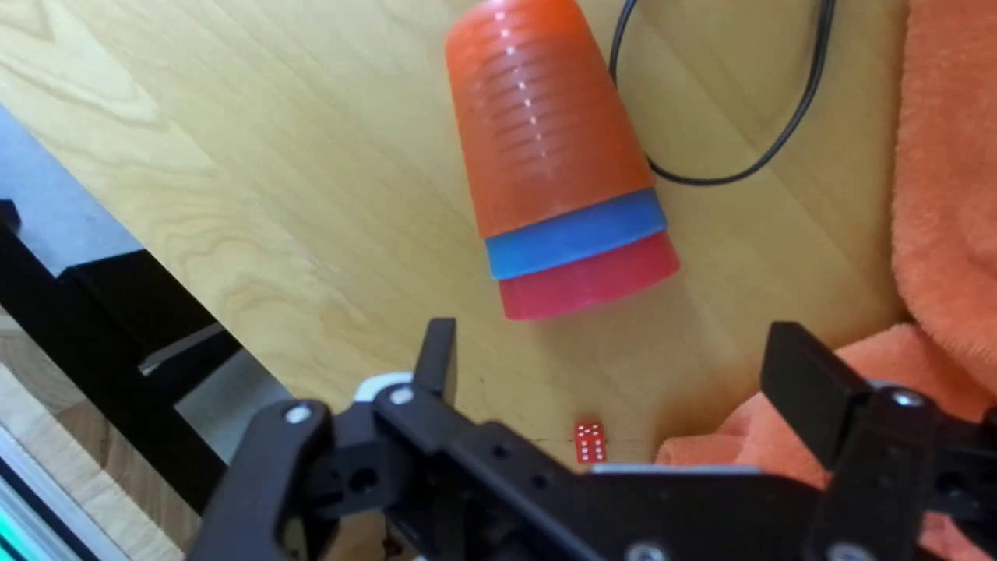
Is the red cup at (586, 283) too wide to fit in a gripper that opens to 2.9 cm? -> no
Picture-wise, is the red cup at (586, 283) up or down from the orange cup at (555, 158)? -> down
